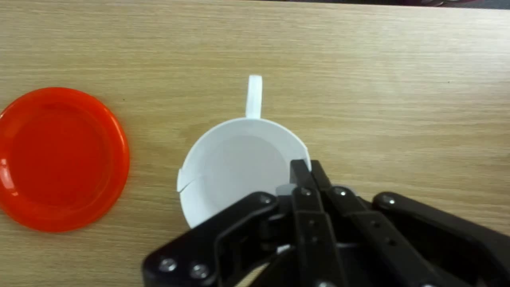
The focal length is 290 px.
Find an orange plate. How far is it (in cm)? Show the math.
Location: (59, 159)
Edges: (64, 87), (64, 231)
Size in pixels = 231 - 87 = 144 px
Physical size ≈ 13.6 cm
Depth = focal length × physical size / size in pixels = 290 × 13.6 / 144 = 27.4 cm
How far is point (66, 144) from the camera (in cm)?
28.0
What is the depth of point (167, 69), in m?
0.288
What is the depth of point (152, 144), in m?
0.285
